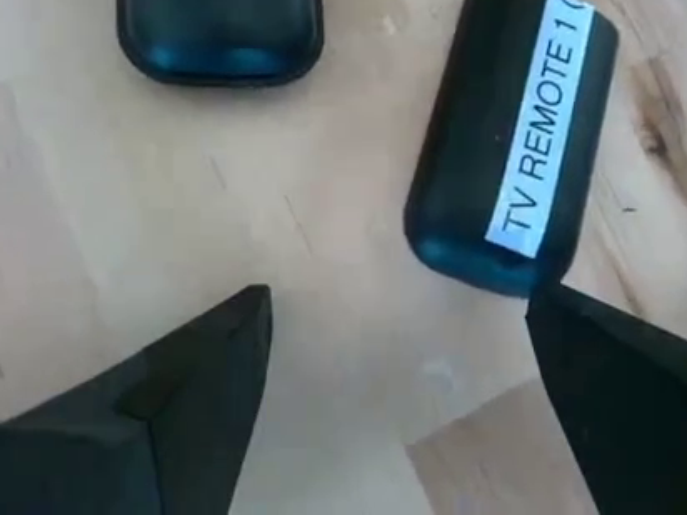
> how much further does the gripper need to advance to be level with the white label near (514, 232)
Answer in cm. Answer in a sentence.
Counting only the direction the gripper points, the white label near (514, 232) is ahead of the jaw tips by 1.0 cm.
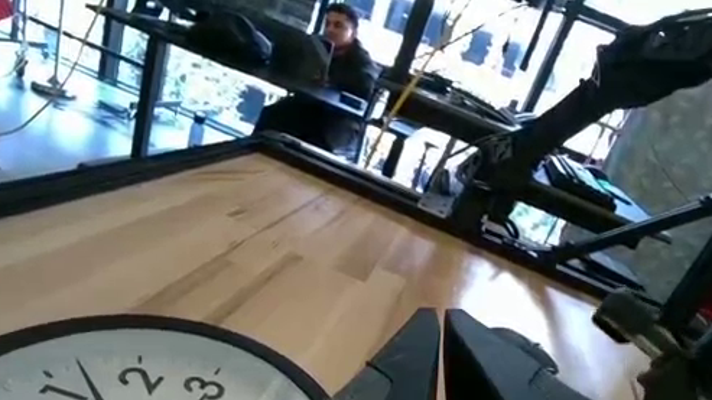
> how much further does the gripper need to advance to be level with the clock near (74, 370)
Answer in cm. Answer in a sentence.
Counting only the direction the gripper points, the clock near (74, 370) is ahead of the jaw tips by 11.0 cm.
